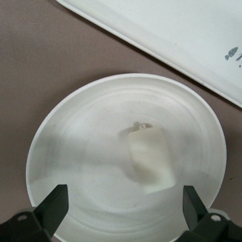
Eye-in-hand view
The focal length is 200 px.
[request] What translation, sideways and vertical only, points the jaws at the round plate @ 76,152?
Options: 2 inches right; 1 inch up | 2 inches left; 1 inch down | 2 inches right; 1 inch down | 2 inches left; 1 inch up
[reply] 2 inches left; 1 inch up
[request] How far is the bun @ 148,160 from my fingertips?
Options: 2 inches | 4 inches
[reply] 2 inches
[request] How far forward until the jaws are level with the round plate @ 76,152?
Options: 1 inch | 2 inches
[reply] 1 inch
